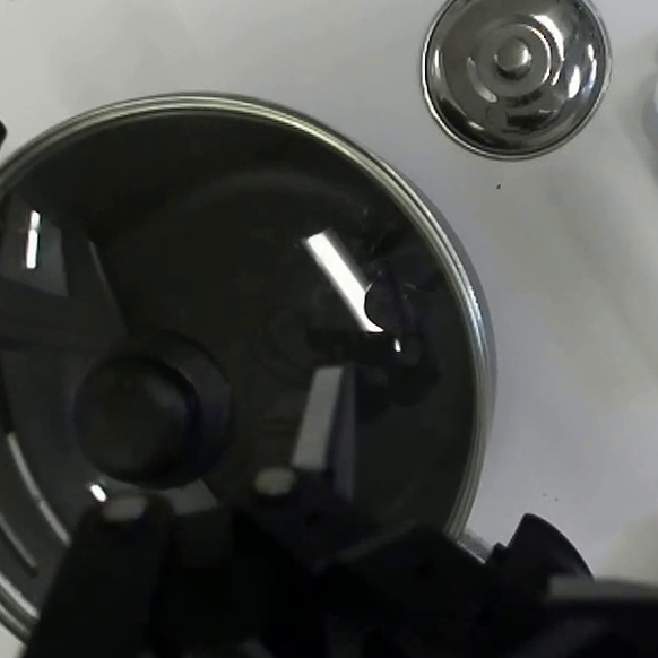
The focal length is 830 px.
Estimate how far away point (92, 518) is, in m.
0.107
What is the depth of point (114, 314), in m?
0.450
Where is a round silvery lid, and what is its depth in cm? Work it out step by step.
Pixel: (518, 54)
Endpoints: (423, 64), (608, 64)
Size in pixels = 608 - 423 = 185 px
True size: about 9.4 cm
Distance from the camera = focal length * true size / size in pixels = 830 * 9.4 / 185 = 42.2 cm
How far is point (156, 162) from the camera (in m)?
0.395
